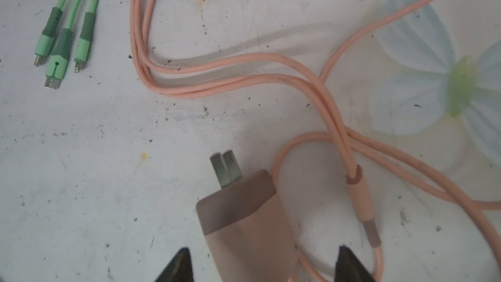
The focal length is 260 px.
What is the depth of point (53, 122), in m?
0.178
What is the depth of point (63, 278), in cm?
16.4
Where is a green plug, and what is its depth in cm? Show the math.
Pixel: (59, 56)
Opposite edges: (51, 88), (68, 29)
Apparent size = √((68 - 51)² + (88 - 29)²) = 61 px
Real size ≈ 4.0 cm
Depth = focal length × real size / apparent size = 260 × 4.0 / 61 = 17.0 cm
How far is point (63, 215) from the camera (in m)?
0.169
